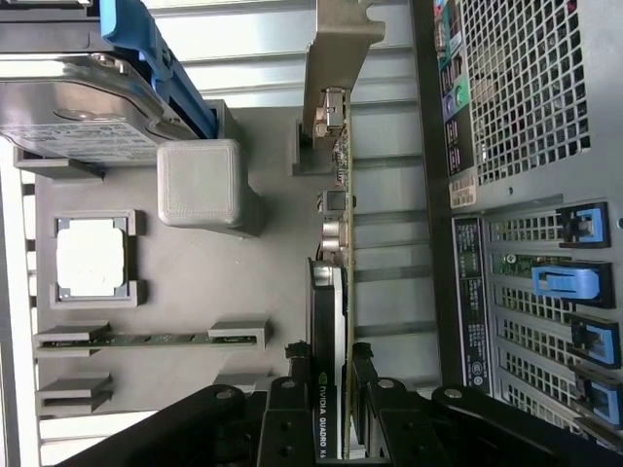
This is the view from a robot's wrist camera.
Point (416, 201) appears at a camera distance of 10.8 inches.
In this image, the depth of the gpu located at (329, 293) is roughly 5.6 inches.
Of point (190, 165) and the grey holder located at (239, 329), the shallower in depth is point (190, 165).
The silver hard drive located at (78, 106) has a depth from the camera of 5.9 inches.
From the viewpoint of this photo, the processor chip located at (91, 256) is 9.9 inches away.
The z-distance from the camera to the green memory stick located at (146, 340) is 9.9 inches.
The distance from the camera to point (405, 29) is 10.8 inches.
